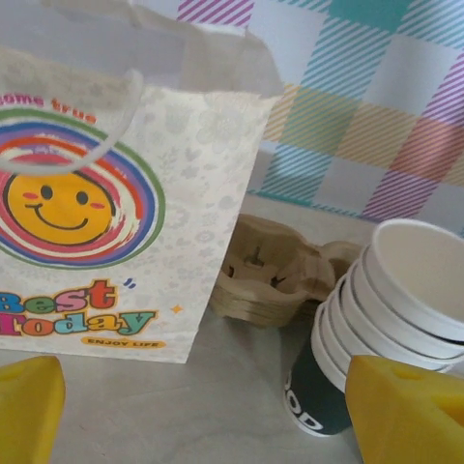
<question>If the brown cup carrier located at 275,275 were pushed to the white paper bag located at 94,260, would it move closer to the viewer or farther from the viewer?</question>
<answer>closer</answer>
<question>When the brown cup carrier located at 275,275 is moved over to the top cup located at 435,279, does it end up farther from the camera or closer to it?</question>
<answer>closer</answer>
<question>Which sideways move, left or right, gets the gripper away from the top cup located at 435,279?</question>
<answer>left</answer>
